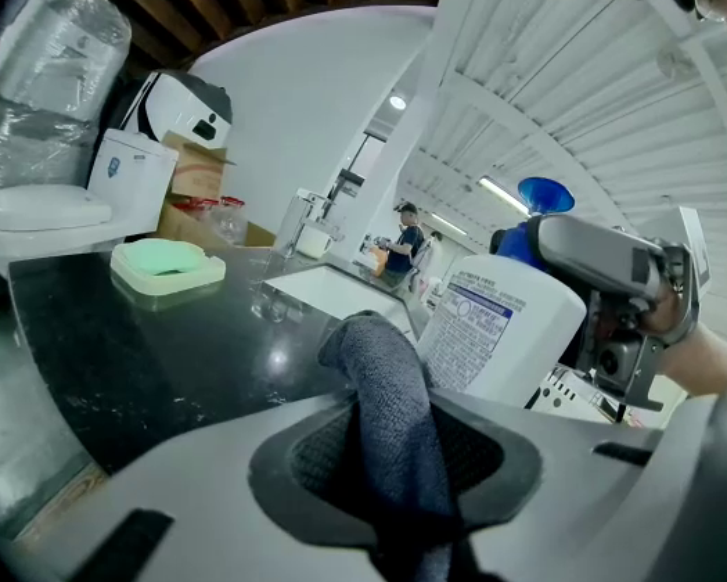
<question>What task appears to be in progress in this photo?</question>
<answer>A cleaning task at a dark countertop appears to be in progress, with a large white bottle being handled.</answer>
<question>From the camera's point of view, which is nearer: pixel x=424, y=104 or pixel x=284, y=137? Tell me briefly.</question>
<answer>Pixel x=284, y=137 is closest.</answer>
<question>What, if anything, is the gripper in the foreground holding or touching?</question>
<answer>The gripper in the foreground appears to be holding a dark grey, fabric-like item.</answer>
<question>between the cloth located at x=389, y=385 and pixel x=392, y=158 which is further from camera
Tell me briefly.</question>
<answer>It's pixel x=392, y=158.</answer>
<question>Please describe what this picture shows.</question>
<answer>The picture shows a wide-angle view of a dark countertop with a white sink, a green item on a pale dish, a grey fabric-like item, a white labelled bottle with a blue top, a toilet and boxes to the left, and people in the background.</answer>
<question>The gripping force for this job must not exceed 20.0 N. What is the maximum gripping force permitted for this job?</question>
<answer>20.0 N</answer>
